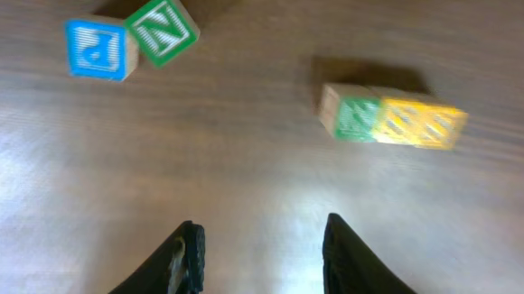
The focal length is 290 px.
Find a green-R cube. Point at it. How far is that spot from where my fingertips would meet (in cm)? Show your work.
Where the fingertips would meet: at (250, 236), depth: about 9.5 cm
Green-R cube: at (161, 26), depth: about 16.6 cm
Forward = object depth - fingertip depth = 16.6 - 9.5 = 7.1 cm
Right of the fingertips: about -5.1 cm
Down from the fingertips: about -9.4 cm
Distance = sqrt(forward^2 + right^2 + down^2) = sqrt(7.1^2 + (-5.1)^2 + (-9.4)^2) = 12.8 cm
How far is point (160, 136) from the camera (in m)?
0.229
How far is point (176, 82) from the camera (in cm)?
21.2
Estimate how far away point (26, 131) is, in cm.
21.5
